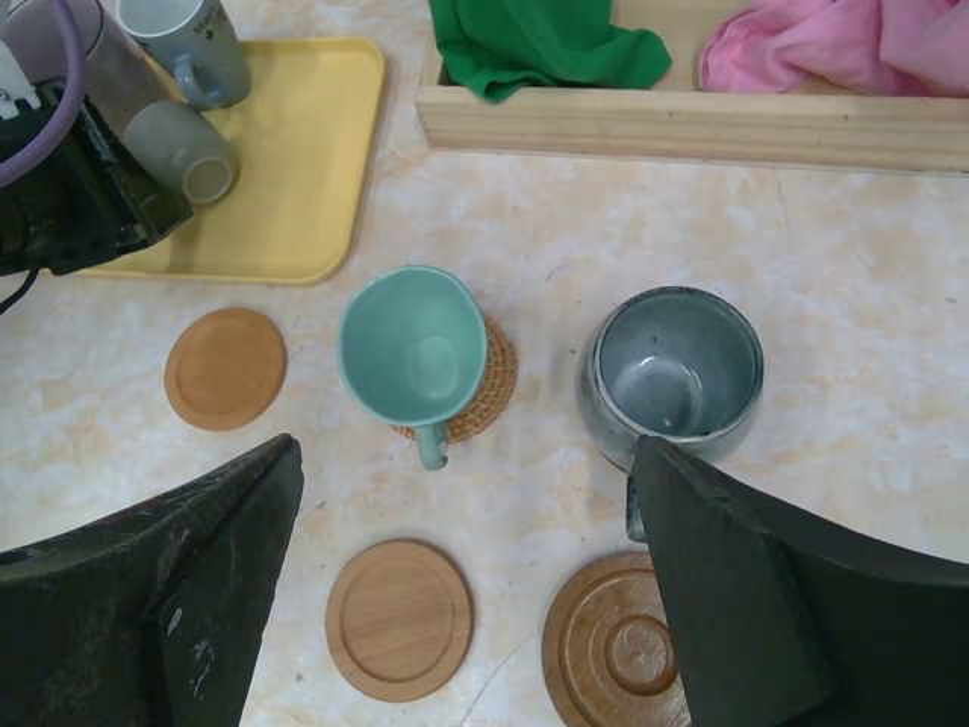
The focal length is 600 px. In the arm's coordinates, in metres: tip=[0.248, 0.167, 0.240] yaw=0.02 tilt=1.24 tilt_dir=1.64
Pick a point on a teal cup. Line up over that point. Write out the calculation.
Teal cup: pixel (412, 329)
Where the gripper would land: (533, 534)
Gap right in the picture ≈ -0.071 m
Gap up in the picture ≈ 0.126 m
Picture right, in the arm's axes = (cos(yaw), sin(yaw)) = (cos(0.02), sin(0.02)) = (1.000, 0.020)
Picture up, in the arm's axes = (-sin(yaw), cos(yaw)) = (-0.020, 1.000)
Move = gap right × picture right + gap up × picture up = -0.071 × (1.000, 0.020) + 0.126 × (-0.020, 1.000) = (-0.074, 0.125) m
Goal = tip + move = (0.248, 0.167) + (-0.074, 0.125) = (0.174, 0.292) m
Length of the move = √((-0.074)² + 0.125²) = 0.145 m
Lined up already (within 0.02 m)? 0.145 ≥ 0.02, so no
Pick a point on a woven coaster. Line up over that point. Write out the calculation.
Woven coaster: pixel (489, 402)
Where the gripper would land: (533, 534)
Gap right in the picture ≈ -0.024 m
Gap up in the picture ≈ 0.083 m
Picture right, in the arm's axes = (cos(yaw), sin(yaw)) = (cos(0.02), sin(0.02)) = (1.000, 0.020)
Picture up, in the arm's axes = (-sin(yaw), cos(yaw)) = (-0.020, 1.000)
Move = gap right × picture right + gap up × picture up = -0.024 × (1.000, 0.020) + 0.083 × (-0.020, 1.000) = (-0.026, 0.083) m
Goal = tip + move = (0.248, 0.167) + (-0.026, 0.083) = (0.222, 0.250) m
Length of the move = √((-0.026)² + 0.083²) = 0.087 m
Lined up already (within 0.02 m)? 0.087 ≥ 0.02, so no
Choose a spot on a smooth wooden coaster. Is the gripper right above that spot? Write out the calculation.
Smooth wooden coaster: pixel (398, 606)
Where the gripper would land: (533, 534)
Gap right in the picture ≈ -0.081 m
Gap up in the picture ≈ -0.040 m
Picture right, in the arm's axes = (cos(yaw), sin(yaw)) = (cos(0.02), sin(0.02)) = (1.000, 0.020)
Picture up, in the arm's axes = (-sin(yaw), cos(yaw)) = (-0.020, 1.000)
Move = gap right × picture right + gap up × picture up = -0.081 × (1.000, 0.020) + (-0.040) × (-0.020, 1.000) = (-0.080, -0.042) m
Goal = tip + move = (0.248, 0.167) + (-0.080, -0.042) = (0.168, 0.125) m
Length of the move = √((-0.080)² + (-0.042)²) = 0.090 m
Lined up (within 0.02 m)? 0.090 ≥ 0.02, so no
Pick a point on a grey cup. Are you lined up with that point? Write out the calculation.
Grey cup: pixel (186, 34)
Where the gripper would land: (533, 534)
Gap right in the picture ≈ -0.225 m
Gap up in the picture ≈ 0.333 m
Picture right, in the arm's axes = (cos(yaw), sin(yaw)) = (cos(0.02), sin(0.02)) = (1.000, 0.020)
Picture up, in the arm's axes = (-sin(yaw), cos(yaw)) = (-0.020, 1.000)
Move = gap right × picture right + gap up × picture up = -0.225 × (1.000, 0.020) + 0.333 × (-0.020, 1.000) = (-0.232, 0.329) m
Goal = tip + move = (0.248, 0.167) + (-0.232, 0.329) = (0.016, 0.496) m
Length of the move = √((-0.232)² + 0.329²) = 0.403 m
Lined up (within 0.02 m)? 0.403 ≥ 0.02, so no
